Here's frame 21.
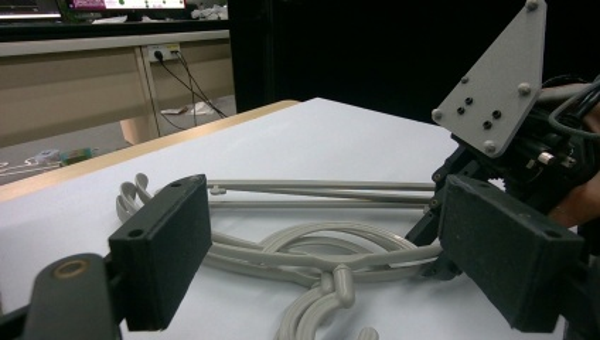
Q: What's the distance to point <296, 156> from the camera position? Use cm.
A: 45.6 centimeters.
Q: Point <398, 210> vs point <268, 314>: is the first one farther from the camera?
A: Yes.
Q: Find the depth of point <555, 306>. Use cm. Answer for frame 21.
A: 6.7 centimeters.
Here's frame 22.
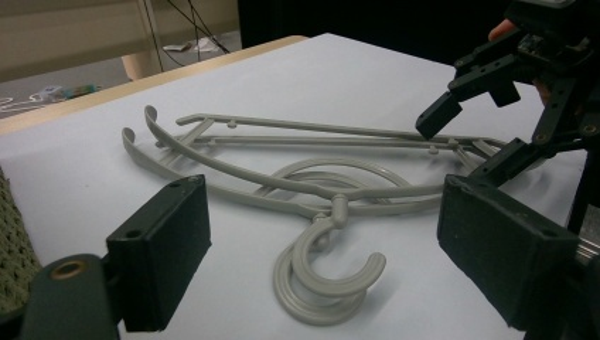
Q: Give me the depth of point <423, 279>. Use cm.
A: 22.0 centimeters.
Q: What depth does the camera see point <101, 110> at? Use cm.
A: 39.8 centimeters.
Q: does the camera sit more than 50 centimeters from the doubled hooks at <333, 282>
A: No.
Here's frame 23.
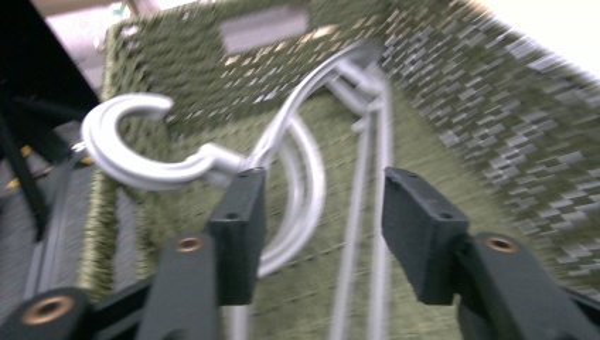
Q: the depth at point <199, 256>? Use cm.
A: 6.7 centimeters.
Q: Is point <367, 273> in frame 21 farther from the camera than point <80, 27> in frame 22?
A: No.
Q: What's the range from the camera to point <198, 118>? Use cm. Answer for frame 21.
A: 203.8 centimeters.
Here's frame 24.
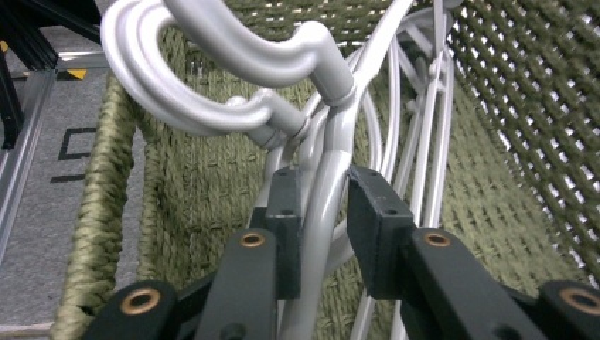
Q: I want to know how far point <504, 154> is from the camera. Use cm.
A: 25.0 centimeters.
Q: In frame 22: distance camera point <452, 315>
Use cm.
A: 20.1 centimeters.
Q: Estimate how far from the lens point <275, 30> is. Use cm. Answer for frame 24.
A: 26.0 centimeters.
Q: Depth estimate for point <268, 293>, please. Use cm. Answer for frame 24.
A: 5.4 centimeters.
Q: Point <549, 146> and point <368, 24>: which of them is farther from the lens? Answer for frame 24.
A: Point <368, 24>.
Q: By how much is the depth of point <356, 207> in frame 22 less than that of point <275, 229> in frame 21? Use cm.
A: 5.0 centimeters.
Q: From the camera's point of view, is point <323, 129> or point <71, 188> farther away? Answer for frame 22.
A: Point <323, 129>.
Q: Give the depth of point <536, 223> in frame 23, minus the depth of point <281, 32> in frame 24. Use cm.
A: -4.7 centimeters.
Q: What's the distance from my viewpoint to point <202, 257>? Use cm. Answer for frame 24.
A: 20.3 centimeters.
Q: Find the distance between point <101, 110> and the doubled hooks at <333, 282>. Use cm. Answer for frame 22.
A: 37.3 centimeters.
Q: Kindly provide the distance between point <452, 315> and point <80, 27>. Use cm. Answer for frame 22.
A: 164.1 centimeters.
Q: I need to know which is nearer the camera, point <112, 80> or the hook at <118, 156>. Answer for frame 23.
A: The hook at <118, 156>.
